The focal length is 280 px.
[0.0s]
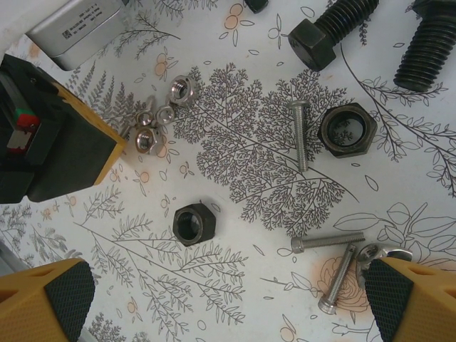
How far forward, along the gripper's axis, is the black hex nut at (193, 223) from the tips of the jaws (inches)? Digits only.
3.1
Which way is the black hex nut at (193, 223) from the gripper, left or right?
left
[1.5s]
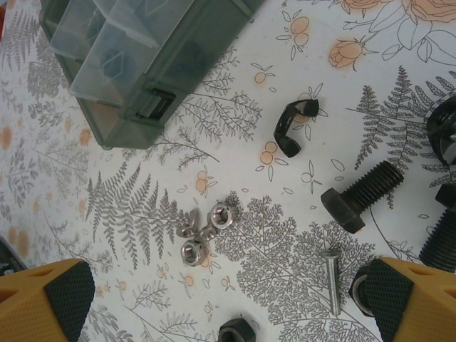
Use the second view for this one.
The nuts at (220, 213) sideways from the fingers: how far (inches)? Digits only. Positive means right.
-0.3
